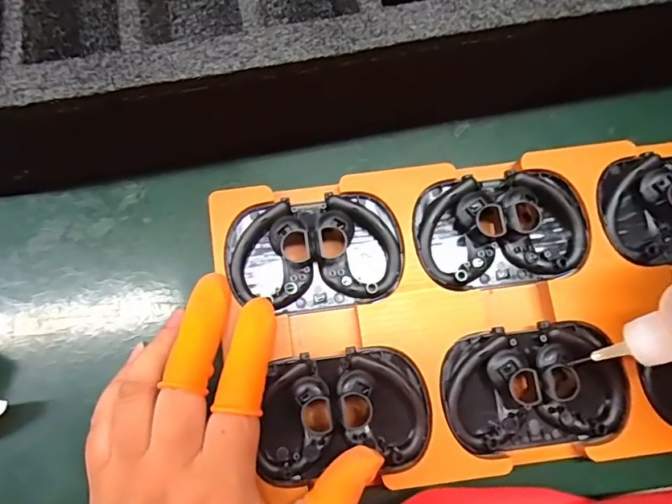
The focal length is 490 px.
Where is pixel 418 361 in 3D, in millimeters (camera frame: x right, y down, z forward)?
(40, 54, 245)

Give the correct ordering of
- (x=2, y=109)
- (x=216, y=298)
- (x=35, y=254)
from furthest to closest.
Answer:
(x=35, y=254)
(x=216, y=298)
(x=2, y=109)

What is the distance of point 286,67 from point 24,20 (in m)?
0.111

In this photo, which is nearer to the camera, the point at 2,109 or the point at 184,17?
the point at 2,109

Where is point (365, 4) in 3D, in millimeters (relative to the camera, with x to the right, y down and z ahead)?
(12, -103, 206)

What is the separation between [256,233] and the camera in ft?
0.813

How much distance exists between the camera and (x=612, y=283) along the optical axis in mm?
260

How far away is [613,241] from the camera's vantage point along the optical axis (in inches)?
10.29

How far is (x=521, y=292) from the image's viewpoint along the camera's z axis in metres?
0.268

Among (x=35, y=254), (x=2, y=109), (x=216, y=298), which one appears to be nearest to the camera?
(x=2, y=109)

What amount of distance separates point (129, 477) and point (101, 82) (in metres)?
0.164

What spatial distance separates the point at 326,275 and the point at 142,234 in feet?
0.340

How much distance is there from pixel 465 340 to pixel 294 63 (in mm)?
154

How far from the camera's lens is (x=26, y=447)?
0.241 meters

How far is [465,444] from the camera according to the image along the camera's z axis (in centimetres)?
23.8

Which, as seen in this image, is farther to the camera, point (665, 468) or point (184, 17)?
point (184, 17)

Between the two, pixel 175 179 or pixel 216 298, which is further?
pixel 175 179

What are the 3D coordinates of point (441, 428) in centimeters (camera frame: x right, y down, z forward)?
(5.0, 8.4, 23.8)

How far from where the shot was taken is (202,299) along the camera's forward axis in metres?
0.229

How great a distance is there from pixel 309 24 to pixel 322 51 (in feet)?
0.044

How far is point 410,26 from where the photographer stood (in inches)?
8.02

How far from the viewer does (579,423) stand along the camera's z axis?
0.803 feet
